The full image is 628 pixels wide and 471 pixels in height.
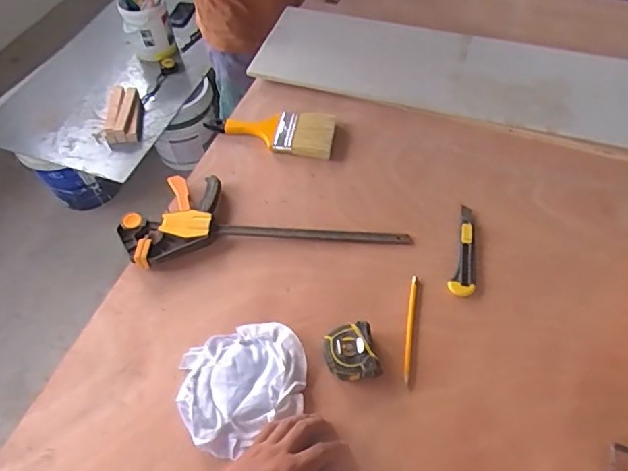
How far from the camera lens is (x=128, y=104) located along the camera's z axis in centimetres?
180.7

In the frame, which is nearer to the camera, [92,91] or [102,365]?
[102,365]

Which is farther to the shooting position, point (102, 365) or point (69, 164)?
point (69, 164)

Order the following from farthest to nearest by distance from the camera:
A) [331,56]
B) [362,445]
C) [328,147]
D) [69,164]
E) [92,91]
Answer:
[92,91] → [69,164] → [331,56] → [328,147] → [362,445]

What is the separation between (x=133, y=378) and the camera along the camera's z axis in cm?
67.5

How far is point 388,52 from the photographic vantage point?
3.378ft

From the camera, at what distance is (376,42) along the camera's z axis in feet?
3.42

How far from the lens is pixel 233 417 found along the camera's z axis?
62.2 cm

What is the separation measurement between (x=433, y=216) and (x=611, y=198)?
29.7 cm

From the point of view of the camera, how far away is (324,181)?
0.86 meters

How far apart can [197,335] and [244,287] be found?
0.10 m

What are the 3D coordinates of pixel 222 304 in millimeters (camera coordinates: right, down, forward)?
(-135, 104, 733)

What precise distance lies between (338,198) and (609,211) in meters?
0.44

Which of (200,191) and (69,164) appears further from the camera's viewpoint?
(69,164)

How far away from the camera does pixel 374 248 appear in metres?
0.78

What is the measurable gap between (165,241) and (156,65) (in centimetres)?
153.5

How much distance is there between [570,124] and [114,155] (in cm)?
144.4

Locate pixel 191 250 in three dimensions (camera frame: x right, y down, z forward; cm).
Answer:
(-19.5, 2.4, 78.4)

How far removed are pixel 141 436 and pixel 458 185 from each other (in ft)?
2.02

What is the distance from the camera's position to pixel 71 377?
0.68 m

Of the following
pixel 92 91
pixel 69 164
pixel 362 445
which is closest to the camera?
pixel 362 445

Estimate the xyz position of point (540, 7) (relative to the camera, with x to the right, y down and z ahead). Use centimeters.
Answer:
(53.1, -53.5, 114.6)

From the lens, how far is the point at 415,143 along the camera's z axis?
0.90m
